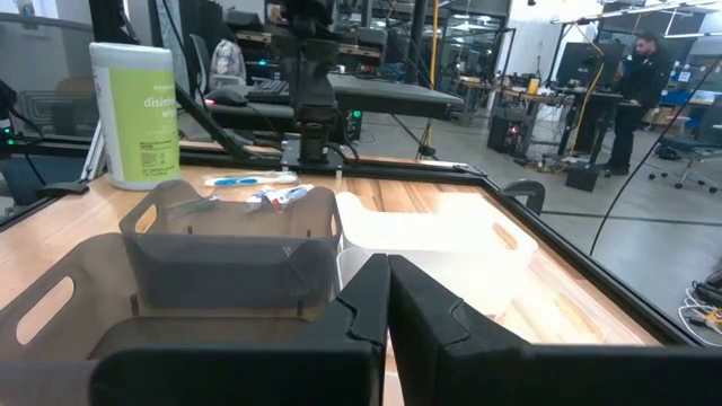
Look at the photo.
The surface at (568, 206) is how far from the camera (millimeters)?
Approximately 3181 millimeters

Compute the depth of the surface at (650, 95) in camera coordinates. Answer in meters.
Approximately 3.585 meters

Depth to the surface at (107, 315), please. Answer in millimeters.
Approximately 307 millimeters

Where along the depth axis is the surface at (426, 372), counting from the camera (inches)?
Approximately 2.5 inches

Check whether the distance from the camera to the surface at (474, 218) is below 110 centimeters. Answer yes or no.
Yes

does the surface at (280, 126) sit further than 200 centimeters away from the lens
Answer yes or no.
No

